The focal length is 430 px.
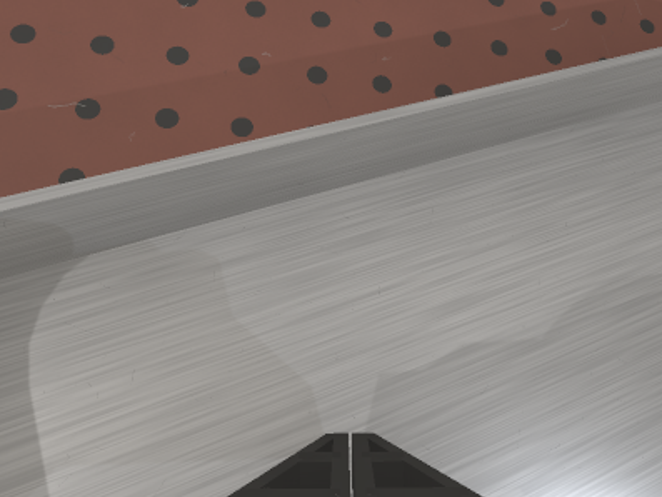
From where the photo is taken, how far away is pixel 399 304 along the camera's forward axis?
11.6 centimetres

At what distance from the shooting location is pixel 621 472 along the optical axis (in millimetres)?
114

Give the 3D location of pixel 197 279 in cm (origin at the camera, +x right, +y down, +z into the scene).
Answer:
(-3.3, 0.8, 11.0)

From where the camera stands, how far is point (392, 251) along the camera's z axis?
4.67 inches

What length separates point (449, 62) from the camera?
0.454 ft

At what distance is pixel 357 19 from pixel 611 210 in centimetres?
10.2

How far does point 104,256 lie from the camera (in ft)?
0.355

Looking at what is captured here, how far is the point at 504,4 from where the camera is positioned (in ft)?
0.483

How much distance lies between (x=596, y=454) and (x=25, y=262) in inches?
5.86

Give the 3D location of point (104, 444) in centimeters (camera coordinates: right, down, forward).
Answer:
(-5.0, 4.3, 10.0)

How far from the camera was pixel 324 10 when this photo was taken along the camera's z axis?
5.35 inches

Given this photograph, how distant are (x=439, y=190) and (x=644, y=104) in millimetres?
83

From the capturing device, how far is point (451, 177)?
0.413 feet
